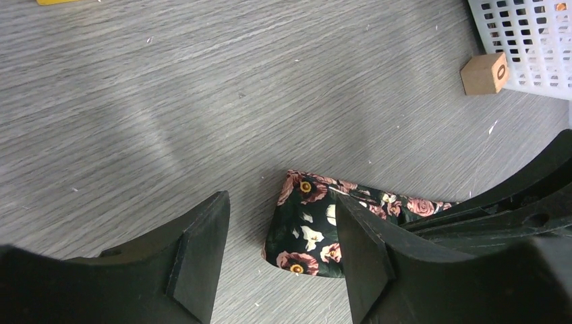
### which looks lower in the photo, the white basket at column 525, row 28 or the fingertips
The fingertips.

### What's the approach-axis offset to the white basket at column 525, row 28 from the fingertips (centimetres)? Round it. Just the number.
17

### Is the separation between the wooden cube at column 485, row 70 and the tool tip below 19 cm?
No.

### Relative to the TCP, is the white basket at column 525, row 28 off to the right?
Yes.

